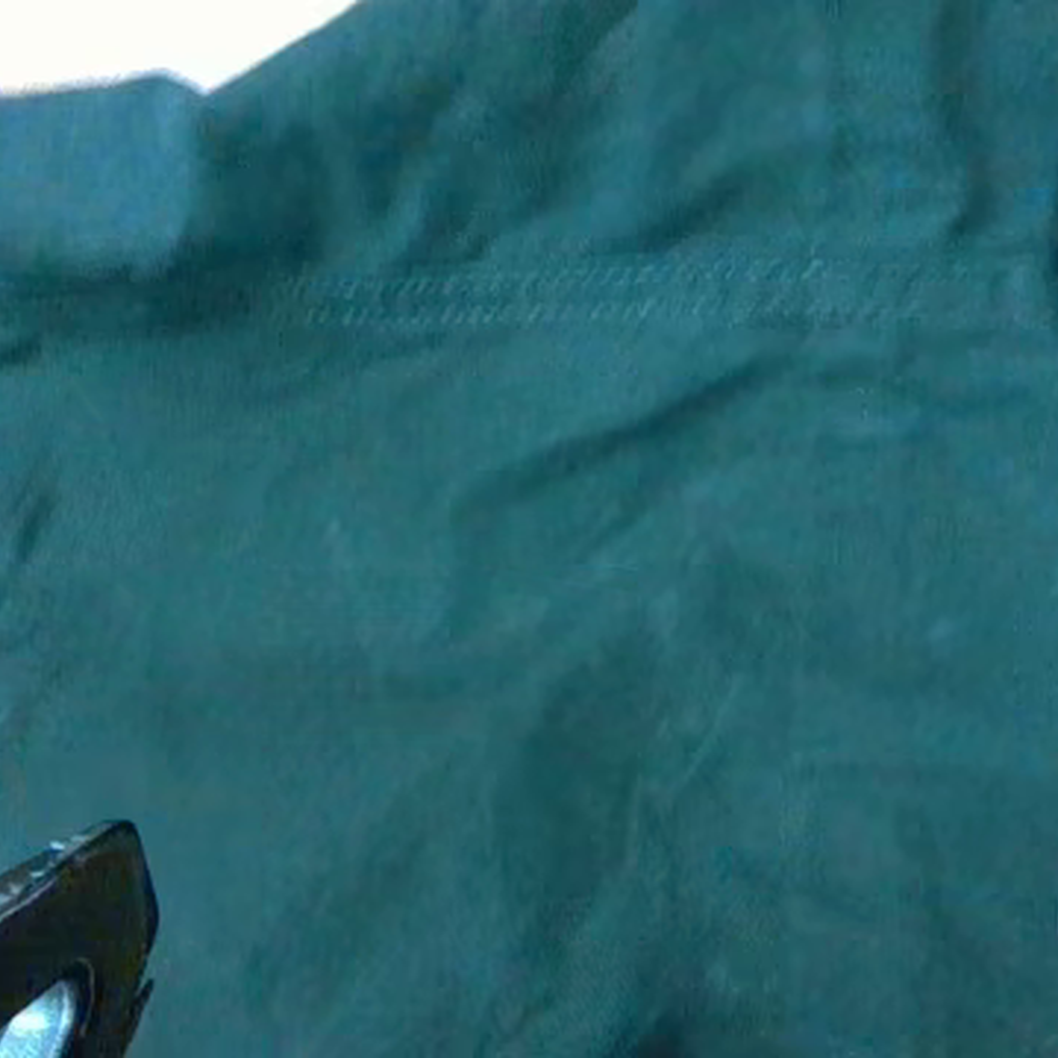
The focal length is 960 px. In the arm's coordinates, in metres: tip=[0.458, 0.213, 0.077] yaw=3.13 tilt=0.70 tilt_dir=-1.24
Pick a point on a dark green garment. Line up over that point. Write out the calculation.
Dark green garment: at (424, 480)
Where the gripper would land: (757, 817)
Gap right in the image ≈ -0.072 m
Gap up in the image ≈ 0.070 m
Image right, in the arm's axes = (cos(yaw), sin(yaw)) = (cos(3.13), sin(3.13)) = (-1.000, 0.012)
Image up, in the arm's axes = (-sin(yaw), cos(yaw)) = (-0.012, -1.000)
Move = gap right * image right + gap up * image up = -0.072 * (-1.000, 0.012) + 0.070 * (-0.012, -1.000) = (0.071, -0.071) m
New position = tip + move = (0.458, 0.213) + (0.071, -0.071) = (0.529, 0.142) m
Distance to move = sqrt(0.071^2 + (-0.071)^2) = 0.100 m
Lined up before moving (within 0.02 m)? 0.100 >= 0.02, so no
